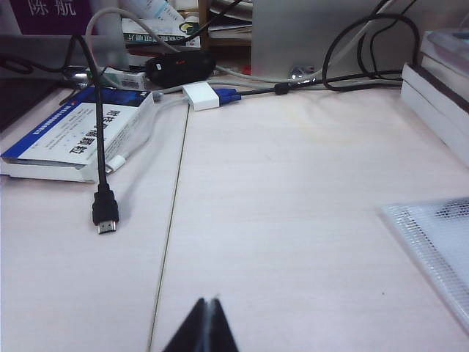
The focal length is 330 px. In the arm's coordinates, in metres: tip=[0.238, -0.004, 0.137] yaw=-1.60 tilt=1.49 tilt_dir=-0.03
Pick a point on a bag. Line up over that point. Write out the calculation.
Bag: at (440, 250)
Going straight down, the gripper lands: below the image
Error right in the image ~ 0.166 m
Error up in the image ~ 0.134 m
Image right, in the arm's axes = (cos(yaw), sin(yaw)) = (cos(-1.60), sin(-1.60)) = (-0.029, -1.000)
Image up, in the arm's axes = (-sin(yaw), cos(yaw)) = (1.000, -0.029)
Move = error right * image right + error up * image up = 0.166 * (-0.029, -1.000) + 0.134 * (1.000, -0.029) = (0.129, -0.170) m
New position = tip + move = (0.238, -0.004) + (0.129, -0.170) = (0.367, -0.174) m
Distance to move = sqrt(0.129**2 + (-0.170)**2) = 0.213 m
Lined up before moving (within 0.02 m)? 0.213 >= 0.02, so no
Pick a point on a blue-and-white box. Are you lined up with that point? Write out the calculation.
Blue-and-white box: at (81, 135)
Going straight down, the gripper lands: below the image
Error right in the image ~ -0.163 m
Error up in the image ~ 0.262 m
Image right, in the arm's axes = (cos(yaw), sin(yaw)) = (cos(-1.60), sin(-1.60)) = (-0.029, -1.000)
Image up, in the arm's axes = (-sin(yaw), cos(yaw)) = (1.000, -0.029)
Move = error right * image right + error up * image up = -0.163 * (-0.029, -1.000) + 0.262 * (1.000, -0.029) = (0.267, 0.155) m
New position = tip + move = (0.238, -0.004) + (0.267, 0.155) = (0.505, 0.151) m
Distance to move = sqrt(0.267**2 + 0.155**2) = 0.309 m
Lined up (within 0.02 m)? 0.309 >= 0.02, so no
